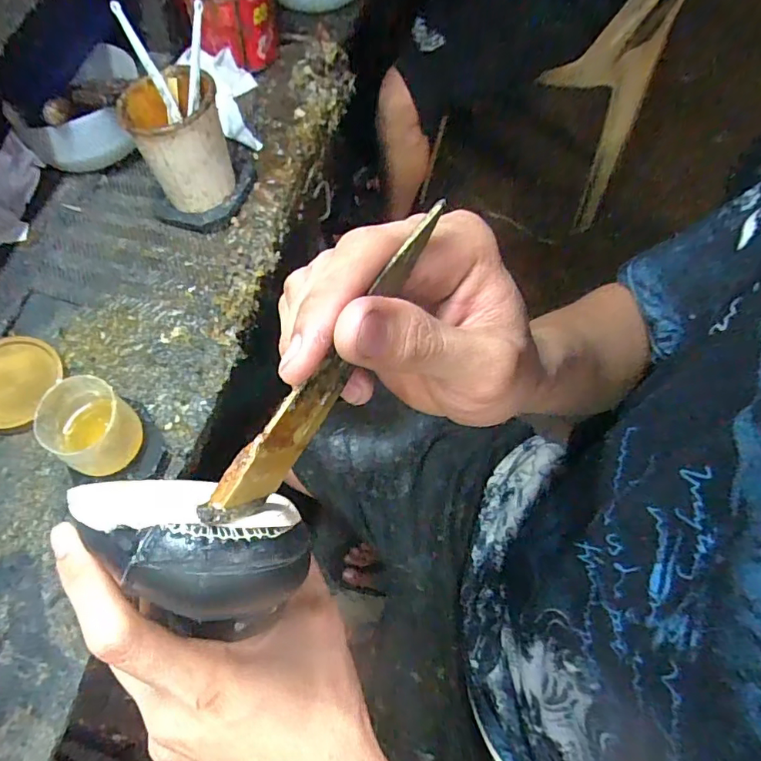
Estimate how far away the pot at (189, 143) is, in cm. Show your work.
Edge pixels: (164, 69), (211, 209)
Real span ≈ 15.0 cm
Span in pixels = √((211 - 164)² + (209 - 69)²) = 148 px
Focal length ≈ 510 px
Distance from the camera = focal length × real span / span in pixels = 510 × 15.0 / 148 = 51.7 cm
